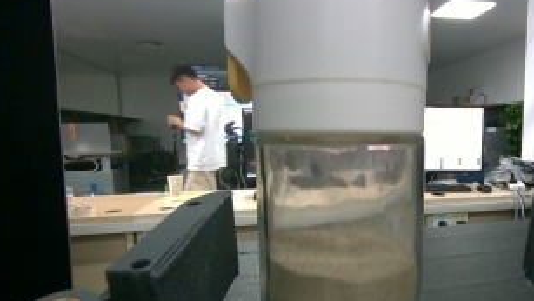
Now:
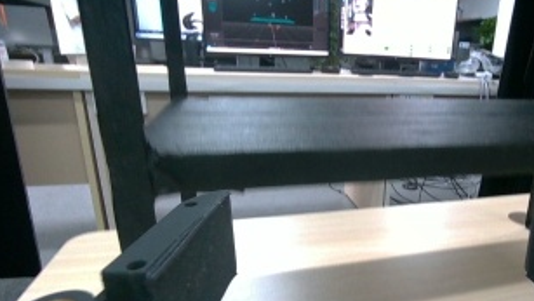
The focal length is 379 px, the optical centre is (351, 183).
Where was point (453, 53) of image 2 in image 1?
[483, 159]
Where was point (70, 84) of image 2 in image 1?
[124, 228]
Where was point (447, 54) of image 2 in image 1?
[478, 165]
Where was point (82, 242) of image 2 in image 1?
out of view
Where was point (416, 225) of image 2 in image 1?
out of view
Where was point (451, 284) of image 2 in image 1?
out of view
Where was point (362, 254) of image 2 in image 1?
out of view
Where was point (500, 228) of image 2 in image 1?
out of view
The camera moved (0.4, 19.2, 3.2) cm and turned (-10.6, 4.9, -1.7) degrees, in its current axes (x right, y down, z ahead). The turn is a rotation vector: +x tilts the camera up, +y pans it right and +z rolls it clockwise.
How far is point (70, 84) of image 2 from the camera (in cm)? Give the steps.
Match in image 1: (124, 228)
Lens distortion: small
With the camera's turn undone = (124, 228) rotated by (10.6, -4.9, 1.7) degrees = (78, 151)
Parallax in y = 151 − 84 = 67 px
Pixels from centre = 151 − 183 = -32 px
Depth = (focal length × move down − pixels from centre × move ahead) / parallax = (379 × 19.2 − (-32) × 3.2) / 67 = (7276.8 − (-102.4)) / 67 = 7379.2 / 67 = 110.1 cm
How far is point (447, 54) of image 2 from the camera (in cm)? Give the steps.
Match in image 1: (478, 165)
Lens distortion: small
With the camera's turn undone = (478, 165) rotated by (10.6, -4.9, 1.7) degrees = (447, 98)
Parallax in y = 98 − 54 = 44 px
Pixels from centre = 98 − 183 = -85 px
Depth = (focal length × move down − pixels from centre × move ahead) / parallax = (379 × 19.2 − (-85) × 3.2) / 44 = (7276.8 − (-272)) / 44 = 7548.8 / 44 = 171.6 cm
